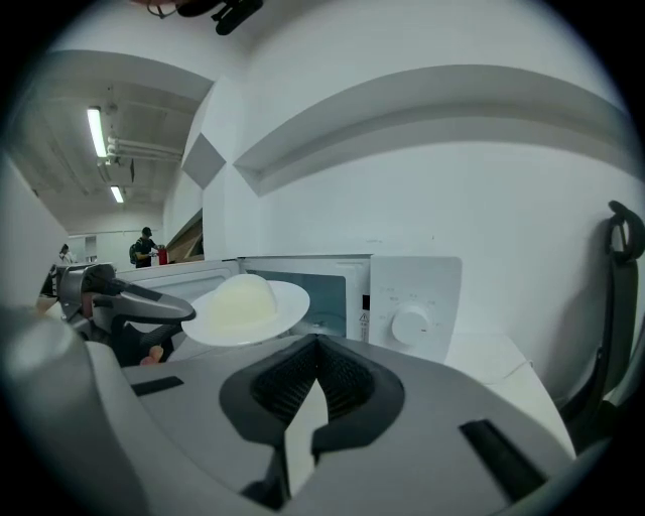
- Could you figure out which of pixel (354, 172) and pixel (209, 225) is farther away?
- Depth comparison of pixel (354, 172) and pixel (209, 225): the farther is pixel (209, 225).
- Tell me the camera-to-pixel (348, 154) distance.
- Pixel (348, 154) lies at roughly 18.7in from the camera.
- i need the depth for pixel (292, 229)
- Pixel (292, 229) lies at roughly 25.1in from the camera.
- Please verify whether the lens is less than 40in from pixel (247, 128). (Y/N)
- Y
